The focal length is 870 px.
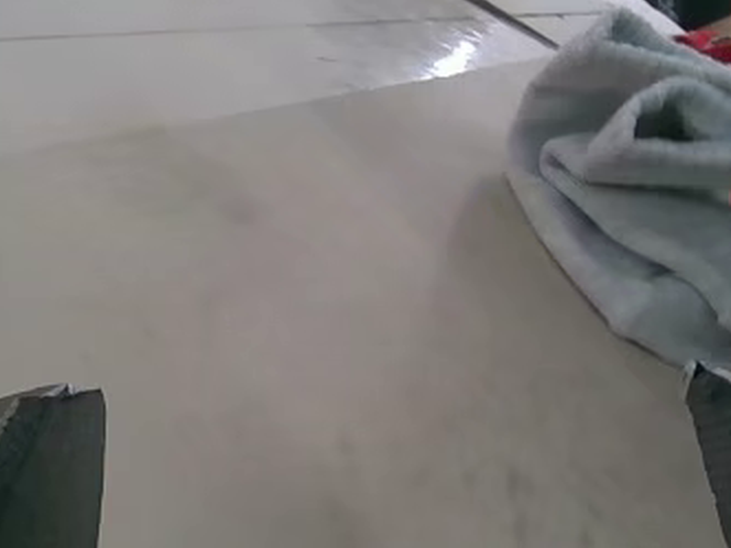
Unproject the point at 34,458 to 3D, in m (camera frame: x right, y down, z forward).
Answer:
(-0.029, 0.016, 0.072)

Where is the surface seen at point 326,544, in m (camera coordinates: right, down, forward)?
(-0.006, 0.044, 0.139)

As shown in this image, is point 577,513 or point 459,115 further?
point 459,115

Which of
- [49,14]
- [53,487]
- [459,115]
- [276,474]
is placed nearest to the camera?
[53,487]

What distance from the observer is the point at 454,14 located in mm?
407

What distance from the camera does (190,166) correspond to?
20.6cm

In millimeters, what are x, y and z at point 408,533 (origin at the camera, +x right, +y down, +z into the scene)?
(8, 46, 151)

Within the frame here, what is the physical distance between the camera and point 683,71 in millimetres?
251

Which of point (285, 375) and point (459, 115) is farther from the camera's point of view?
point (459, 115)

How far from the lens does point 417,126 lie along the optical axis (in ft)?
0.955

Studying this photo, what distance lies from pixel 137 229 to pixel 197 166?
3.4 centimetres

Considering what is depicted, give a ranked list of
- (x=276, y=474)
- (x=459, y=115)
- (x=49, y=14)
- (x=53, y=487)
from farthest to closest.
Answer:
(x=459, y=115) > (x=49, y=14) > (x=276, y=474) > (x=53, y=487)

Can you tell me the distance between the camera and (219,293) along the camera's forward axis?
17.5 centimetres

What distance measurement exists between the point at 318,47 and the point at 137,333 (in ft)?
0.563

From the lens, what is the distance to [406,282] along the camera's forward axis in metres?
0.215

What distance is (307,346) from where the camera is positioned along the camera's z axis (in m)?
0.176

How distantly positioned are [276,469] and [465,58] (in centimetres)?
26.1

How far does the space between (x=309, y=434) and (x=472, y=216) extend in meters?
0.122

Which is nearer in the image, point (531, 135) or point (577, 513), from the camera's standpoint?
point (577, 513)

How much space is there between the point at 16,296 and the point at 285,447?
2.12 inches

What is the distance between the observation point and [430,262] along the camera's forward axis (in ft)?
0.747

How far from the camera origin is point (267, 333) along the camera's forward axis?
0.173 meters

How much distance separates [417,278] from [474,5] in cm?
25.6
